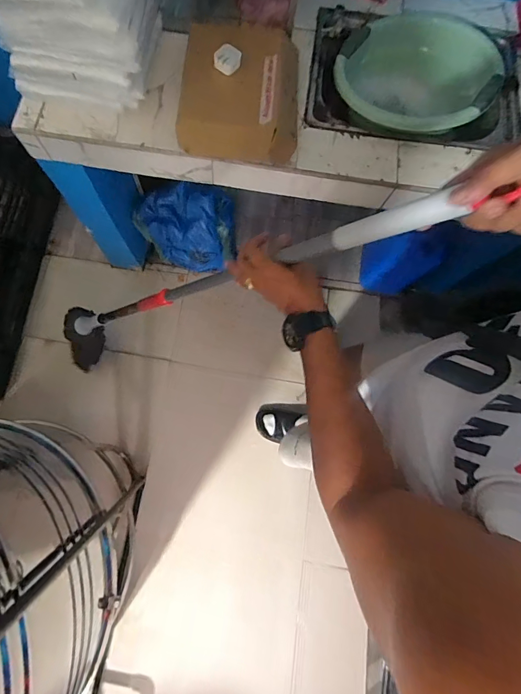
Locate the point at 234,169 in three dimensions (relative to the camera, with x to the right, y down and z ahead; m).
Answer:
(-0.061, -0.402, 0.807)

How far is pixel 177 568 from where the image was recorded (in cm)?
164.4

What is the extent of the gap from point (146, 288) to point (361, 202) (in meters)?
1.023

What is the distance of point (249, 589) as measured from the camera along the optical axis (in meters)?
1.756

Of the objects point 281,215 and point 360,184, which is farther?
point 281,215

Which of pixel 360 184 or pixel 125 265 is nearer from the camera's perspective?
pixel 360 184

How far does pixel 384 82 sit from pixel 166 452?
1572mm

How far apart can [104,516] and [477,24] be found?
1.532m

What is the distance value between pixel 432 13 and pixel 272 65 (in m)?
0.487

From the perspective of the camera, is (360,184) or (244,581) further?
(244,581)

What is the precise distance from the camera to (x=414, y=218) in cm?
40.3

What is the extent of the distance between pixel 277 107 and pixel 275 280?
1.470ft

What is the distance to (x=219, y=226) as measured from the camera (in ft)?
4.201

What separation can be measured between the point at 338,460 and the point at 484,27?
1115 mm

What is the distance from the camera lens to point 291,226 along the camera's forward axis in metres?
1.715

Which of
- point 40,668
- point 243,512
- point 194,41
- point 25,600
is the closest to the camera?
point 25,600

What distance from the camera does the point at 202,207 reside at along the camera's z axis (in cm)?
118.1

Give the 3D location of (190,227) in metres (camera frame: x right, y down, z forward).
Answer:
(-0.243, -0.414, 1.238)

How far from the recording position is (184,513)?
1.766 metres

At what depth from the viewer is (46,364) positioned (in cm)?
143.8

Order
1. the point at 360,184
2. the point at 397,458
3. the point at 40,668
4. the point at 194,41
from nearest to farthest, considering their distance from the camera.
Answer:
the point at 397,458 < the point at 194,41 < the point at 360,184 < the point at 40,668

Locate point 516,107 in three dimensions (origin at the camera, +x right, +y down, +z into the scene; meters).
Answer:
(0.591, -0.566, 0.884)

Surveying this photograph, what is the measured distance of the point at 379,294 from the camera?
160.2 cm
